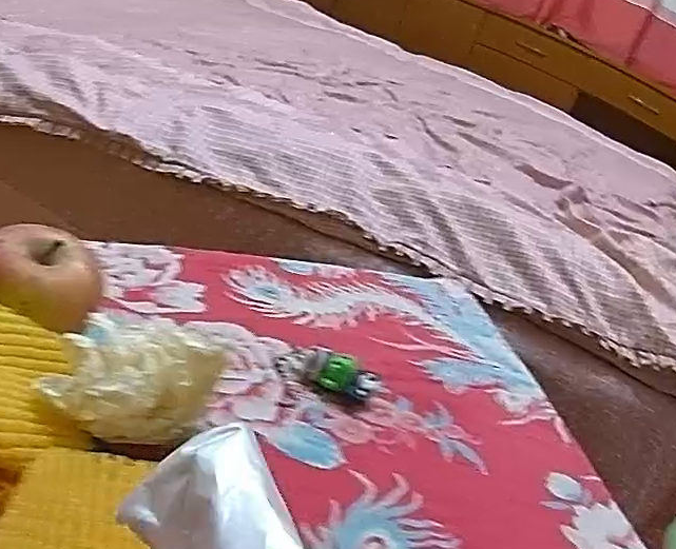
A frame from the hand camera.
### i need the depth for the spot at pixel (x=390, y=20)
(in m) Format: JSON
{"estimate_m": 3.081}

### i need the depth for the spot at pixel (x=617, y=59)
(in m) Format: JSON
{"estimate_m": 2.909}

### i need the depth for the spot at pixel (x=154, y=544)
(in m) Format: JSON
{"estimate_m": 0.118}

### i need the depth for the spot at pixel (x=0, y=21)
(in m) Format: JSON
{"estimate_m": 1.178}

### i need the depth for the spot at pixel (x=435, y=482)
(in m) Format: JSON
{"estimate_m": 0.320}

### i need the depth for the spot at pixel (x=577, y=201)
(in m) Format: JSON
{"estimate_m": 1.102}

